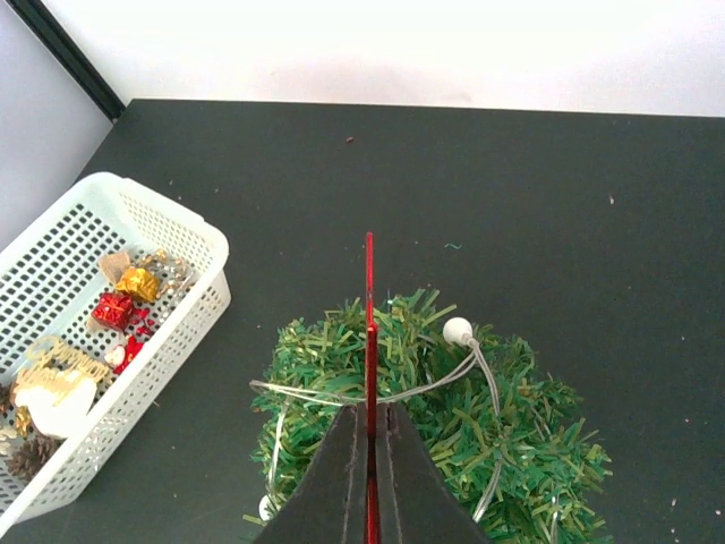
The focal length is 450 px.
From the viewpoint of this photo, the surface at (201,85) is 73.8 cm away.
Relative to the camera, the surface at (399,232) sits at a depth of 54.4 cm.
The range offset of the surface at (241,67) beyond the surface at (664,431) is 29.3 cm.
Behind the surface at (551,507), at a greater camera distance, sits the surface at (406,25), by 34.9 cm.
The camera depth at the surface at (342,59) is 61.4 cm.
A straight line from the surface at (241,67) to the surface at (551,507) would be 69.3 cm long.
Between the surface at (406,25) and the surface at (664,431), the distance is 51.8 cm.
